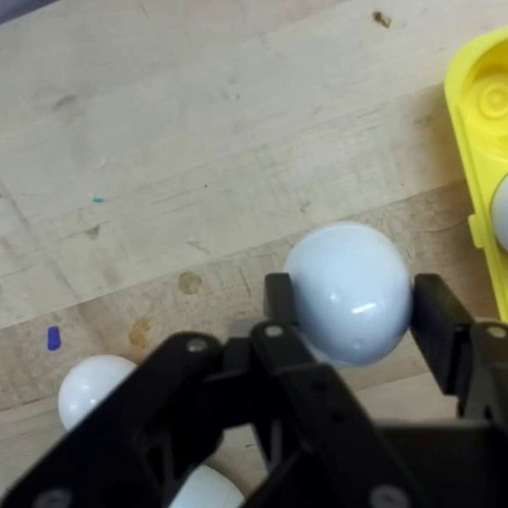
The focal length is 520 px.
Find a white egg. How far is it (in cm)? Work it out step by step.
Location: (349, 289)
Edge pixels: (332, 224), (372, 363)
Size in the image = sqrt((372 - 332)^2 + (363 - 224)^2) = 145 px
Actual size ≈ 5.0 cm
Distance from the camera = focal length * actual size / size in the image = 520 * 5.0 / 145 = 17.9 cm
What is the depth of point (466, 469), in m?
0.086
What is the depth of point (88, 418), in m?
0.094
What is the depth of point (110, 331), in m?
0.276
